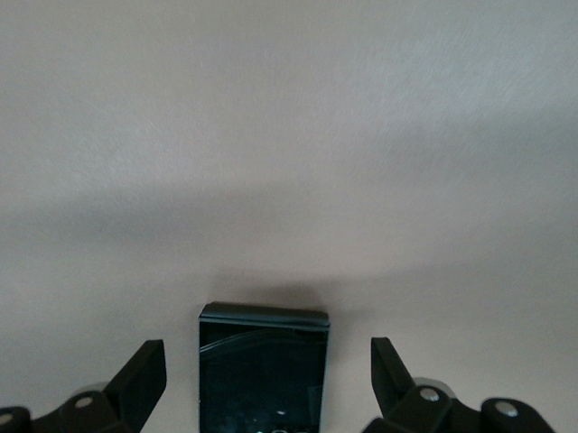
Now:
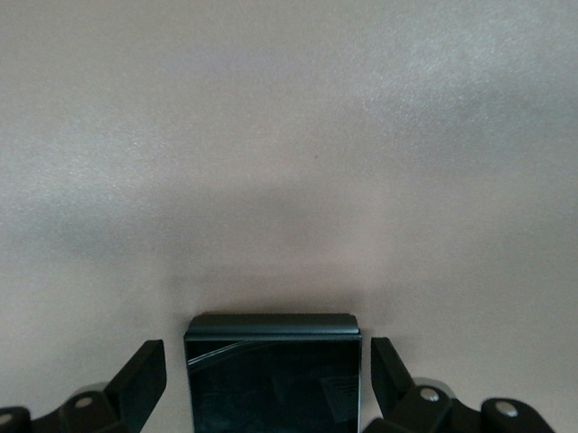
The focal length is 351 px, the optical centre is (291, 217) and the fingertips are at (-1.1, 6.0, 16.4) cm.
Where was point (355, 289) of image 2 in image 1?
[331, 284]
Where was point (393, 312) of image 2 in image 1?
[361, 304]
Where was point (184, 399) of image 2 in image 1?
[193, 386]
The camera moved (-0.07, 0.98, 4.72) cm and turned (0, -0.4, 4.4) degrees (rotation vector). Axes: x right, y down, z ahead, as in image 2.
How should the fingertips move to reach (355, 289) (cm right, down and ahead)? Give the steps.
Match in image 1: (331, 284)
Lens distortion: small
With the camera's turn undone = (331, 284) rotated by (0, 0.4, -4.4) degrees = (339, 281)
Parallax in x = 339 - 355 = -16 px
Pixels from centre = 339 - 291 = 48 px
Depth = (focal length * move right - pixels from centre * move ahead) / parallax = (351 * (-0.07) - 48 * 4.72) / (-16) = (-24.57 - 226.56) / (-16) = -251.13 / (-16) = 15.7 cm
Right of the camera = (x - centre x) * depth / focal length = (355 - 291) * 15.7 / 351 = 2.9 cm
Down from the camera = (y - centre y) * depth / focal length = (289 - 217) * 15.7 / 351 = 3.2 cm
Offset = (right, down, depth) - fingertips = (2.9, 3.2, 15.7) - (-1.1, 6.0, 16.4) = (4.0, -2.8, -0.7) cm
Would closing now pinch that exact spot? no
